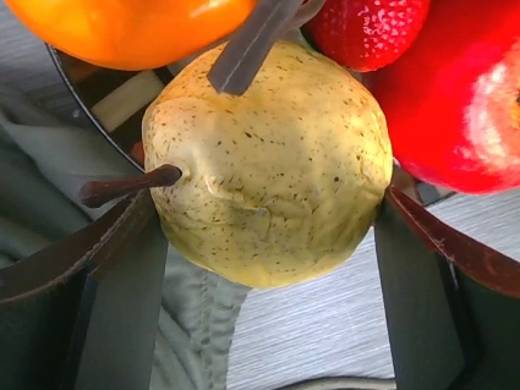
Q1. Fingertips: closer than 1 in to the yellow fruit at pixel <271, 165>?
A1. no

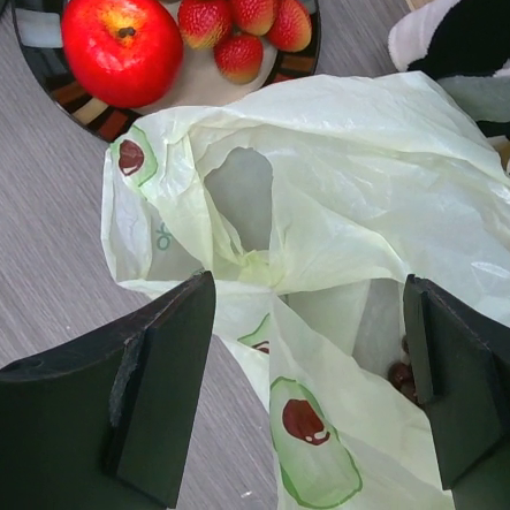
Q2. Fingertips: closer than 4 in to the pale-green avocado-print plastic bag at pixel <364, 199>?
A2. no

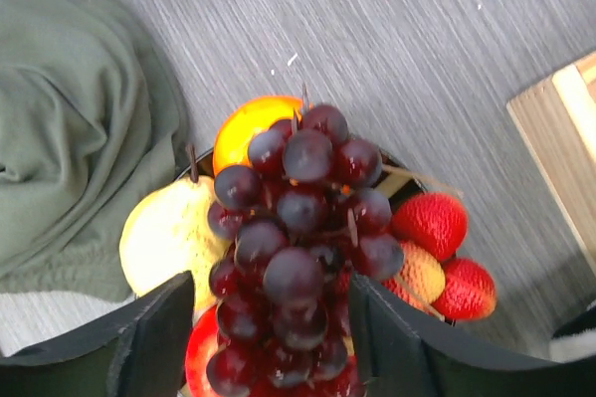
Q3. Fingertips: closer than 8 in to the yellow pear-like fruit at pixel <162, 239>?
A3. yes

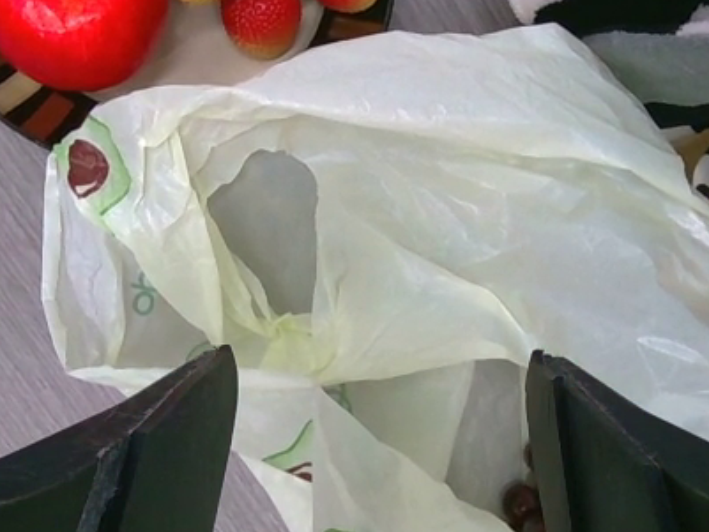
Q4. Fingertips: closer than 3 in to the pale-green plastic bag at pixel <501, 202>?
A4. no

